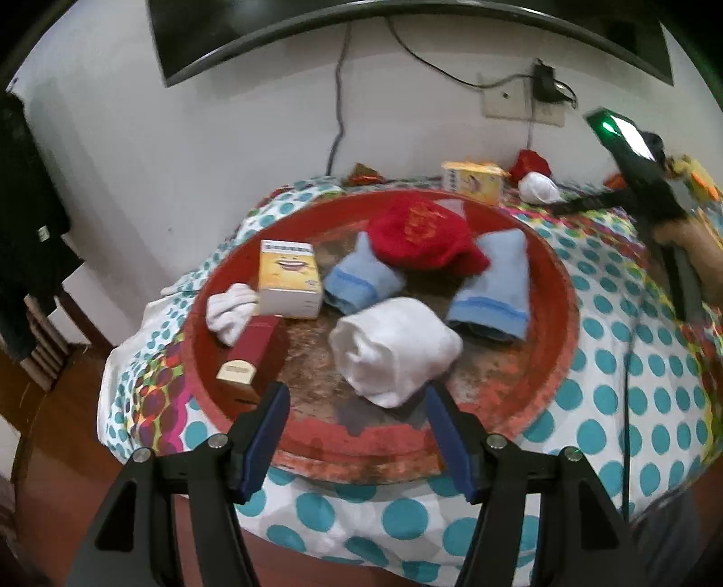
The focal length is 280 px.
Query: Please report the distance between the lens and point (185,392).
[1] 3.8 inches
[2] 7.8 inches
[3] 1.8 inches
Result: [2]
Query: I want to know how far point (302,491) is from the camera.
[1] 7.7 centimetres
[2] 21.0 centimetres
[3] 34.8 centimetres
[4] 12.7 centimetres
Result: [4]
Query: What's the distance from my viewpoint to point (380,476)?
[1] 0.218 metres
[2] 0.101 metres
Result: [2]
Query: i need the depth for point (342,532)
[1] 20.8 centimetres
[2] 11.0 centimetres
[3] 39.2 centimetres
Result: [2]
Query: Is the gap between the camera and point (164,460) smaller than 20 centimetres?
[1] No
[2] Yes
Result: [2]
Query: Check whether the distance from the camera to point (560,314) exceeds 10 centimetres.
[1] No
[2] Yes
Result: [2]
